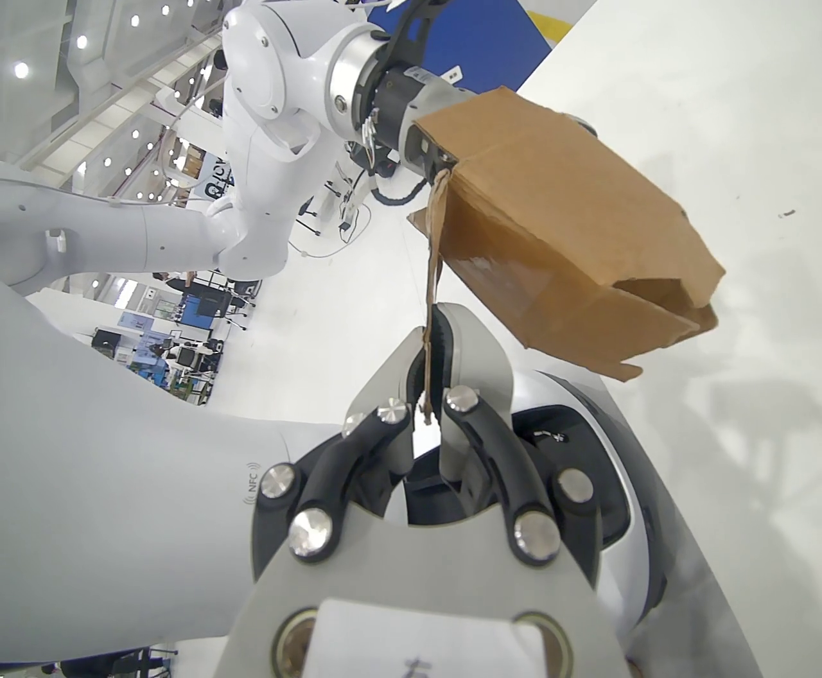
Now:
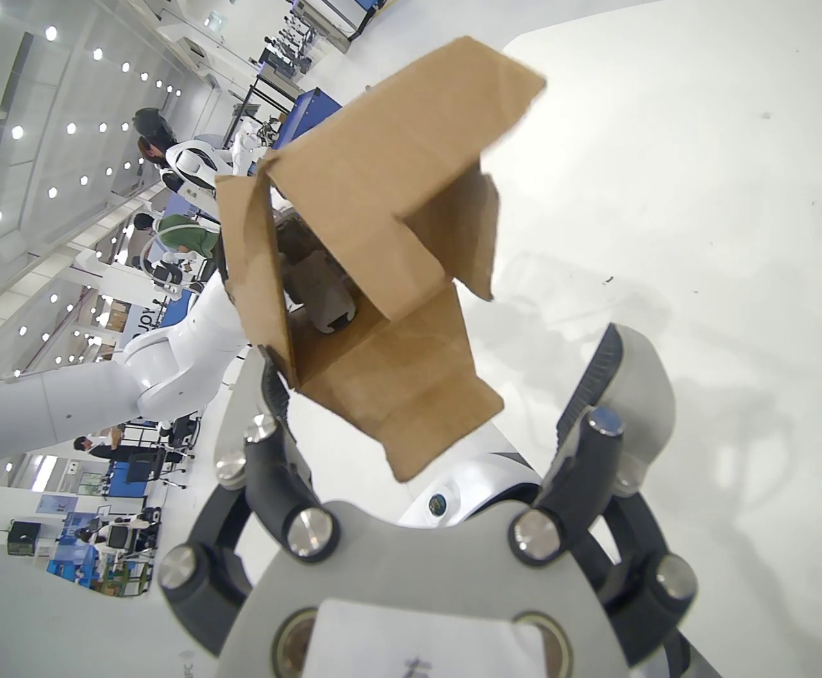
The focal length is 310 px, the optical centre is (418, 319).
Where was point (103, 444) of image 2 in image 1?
[178, 278]
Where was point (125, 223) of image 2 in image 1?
[203, 63]
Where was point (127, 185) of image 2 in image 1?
[207, 20]
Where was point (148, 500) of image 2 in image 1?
[213, 333]
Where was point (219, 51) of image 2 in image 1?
out of view
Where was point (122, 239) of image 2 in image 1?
[200, 80]
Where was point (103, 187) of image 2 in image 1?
[184, 20]
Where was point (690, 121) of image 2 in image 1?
out of view
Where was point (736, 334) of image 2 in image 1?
out of view
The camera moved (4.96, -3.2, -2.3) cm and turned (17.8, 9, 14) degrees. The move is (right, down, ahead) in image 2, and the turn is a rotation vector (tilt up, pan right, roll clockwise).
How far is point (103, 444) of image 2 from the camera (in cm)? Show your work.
In image 1: (178, 278)
Lens distortion: too large to triangulate
Estimated depth ≈ 333.0 cm
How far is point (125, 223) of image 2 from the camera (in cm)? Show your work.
In image 1: (203, 63)
Lens distortion: too large to triangulate
Estimated depth ≈ 503.6 cm
